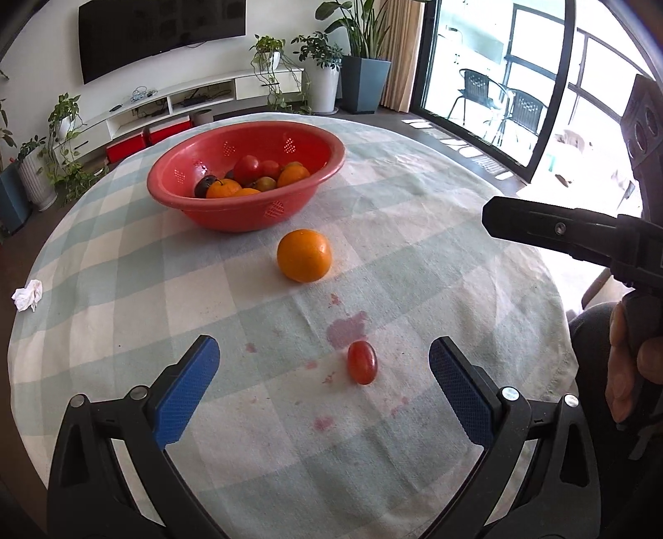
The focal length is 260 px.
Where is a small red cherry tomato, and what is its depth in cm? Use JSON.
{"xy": [361, 362], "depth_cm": 14.0}
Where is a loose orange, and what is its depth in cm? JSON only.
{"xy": [305, 256], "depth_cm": 17.2}
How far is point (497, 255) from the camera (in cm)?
22.5
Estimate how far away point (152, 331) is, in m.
0.15
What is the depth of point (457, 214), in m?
0.26
